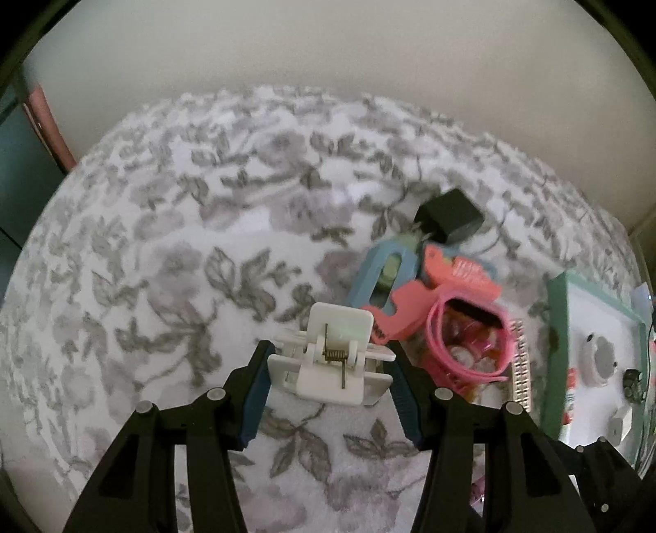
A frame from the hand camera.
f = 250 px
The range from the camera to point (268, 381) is 4 in.
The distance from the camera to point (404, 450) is 5 in.
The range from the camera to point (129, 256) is 7 in.
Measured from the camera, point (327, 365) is 4 in away.
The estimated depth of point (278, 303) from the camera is 6 in.
